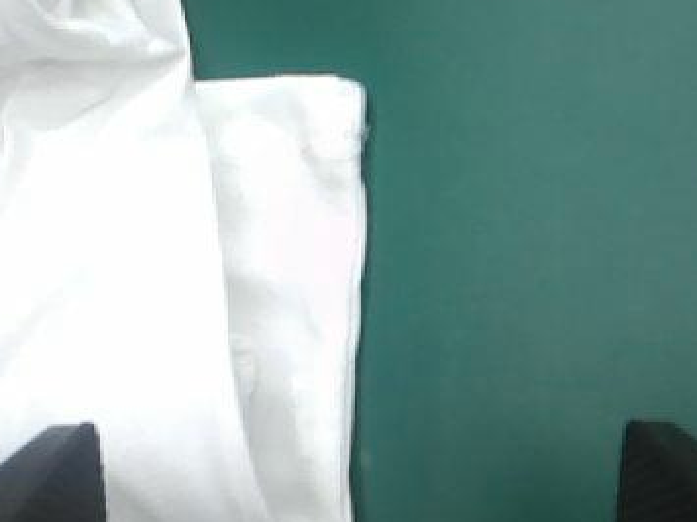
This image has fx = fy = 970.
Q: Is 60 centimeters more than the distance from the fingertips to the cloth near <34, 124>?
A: Yep
